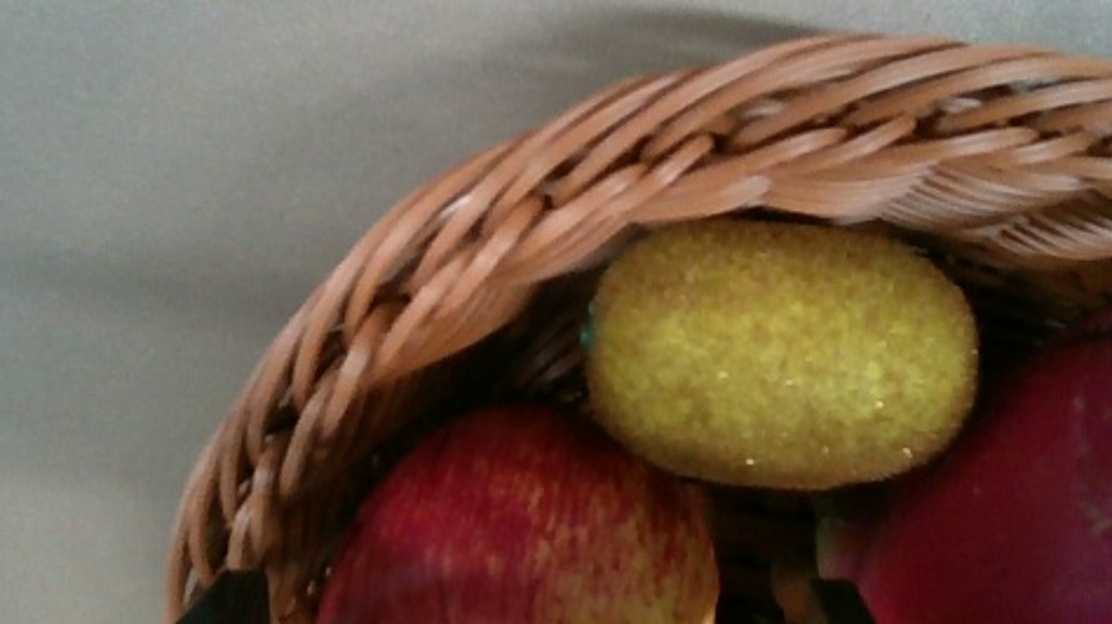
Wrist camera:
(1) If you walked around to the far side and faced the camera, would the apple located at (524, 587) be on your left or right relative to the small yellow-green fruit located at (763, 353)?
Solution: Right.
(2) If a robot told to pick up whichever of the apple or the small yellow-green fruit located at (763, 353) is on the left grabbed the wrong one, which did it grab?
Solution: The small yellow-green fruit.
